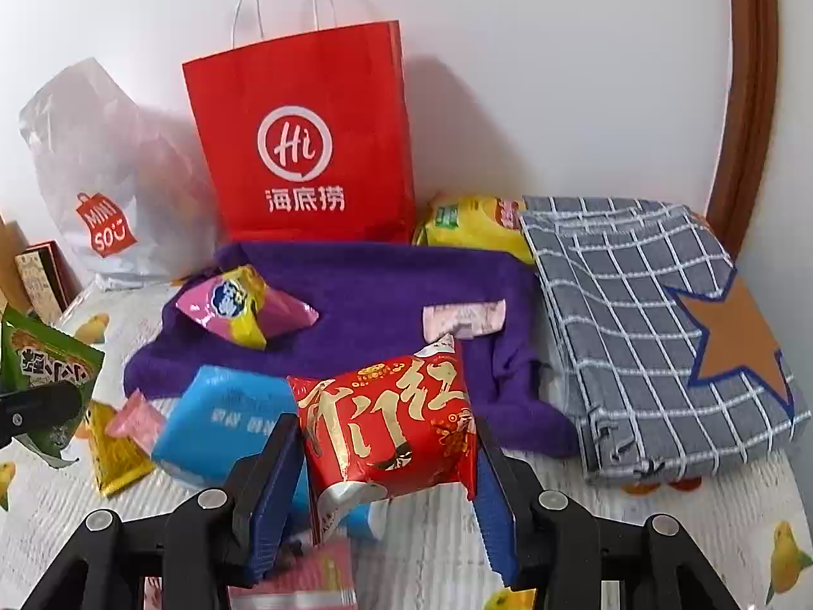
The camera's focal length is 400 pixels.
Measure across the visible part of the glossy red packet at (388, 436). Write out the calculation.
True size ≈ 4.7 cm
Endpoints: (306, 459), (472, 414)
Size in pixels = sqrt((472 - 306)^2 + (459 - 414)^2) = 172 px
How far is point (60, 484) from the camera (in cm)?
25.1
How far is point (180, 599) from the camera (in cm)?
4.6
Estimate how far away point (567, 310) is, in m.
0.295
